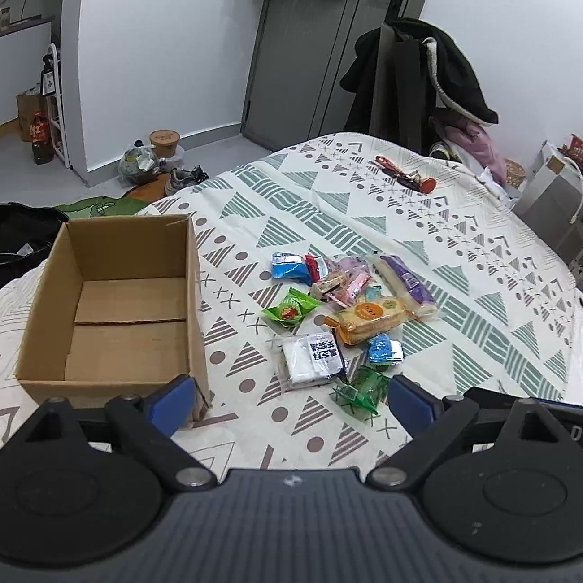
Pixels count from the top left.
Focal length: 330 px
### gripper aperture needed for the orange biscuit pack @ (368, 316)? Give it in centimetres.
4 cm.

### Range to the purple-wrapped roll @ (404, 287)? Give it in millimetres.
430 mm.

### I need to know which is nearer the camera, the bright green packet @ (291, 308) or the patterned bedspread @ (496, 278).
The bright green packet.

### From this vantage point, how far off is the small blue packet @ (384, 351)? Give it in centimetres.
34 cm.

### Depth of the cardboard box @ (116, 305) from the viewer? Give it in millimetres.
352 mm.

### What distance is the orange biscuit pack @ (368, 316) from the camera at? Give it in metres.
0.36 m.

